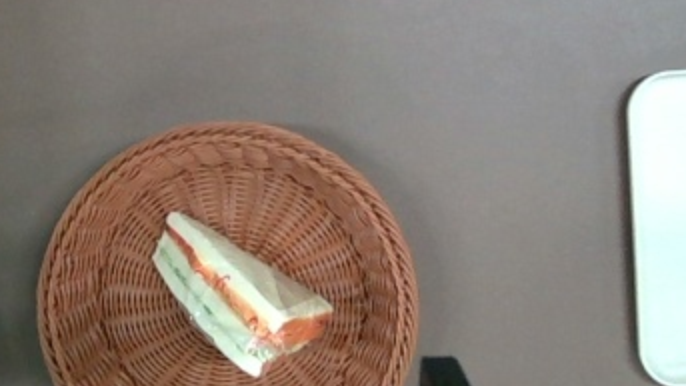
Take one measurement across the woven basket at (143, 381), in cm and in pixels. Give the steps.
Physical span ≈ 29.0 cm
Edge pixels: (39, 308), (417, 308)
Span in pixels = 417 - 39 = 378 px
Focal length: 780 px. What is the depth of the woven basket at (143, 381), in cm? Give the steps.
Depth = focal length · physical span / span in pixels = 780 · 29.0 / 378 = 59.8 cm
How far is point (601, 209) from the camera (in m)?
0.65
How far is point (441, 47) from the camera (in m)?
0.64
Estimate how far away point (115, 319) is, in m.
0.64
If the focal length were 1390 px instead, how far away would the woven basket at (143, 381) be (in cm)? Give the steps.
Depth = focal length · physical span / span in pixels = 1390 · 29.0 / 378 = 106.6 cm
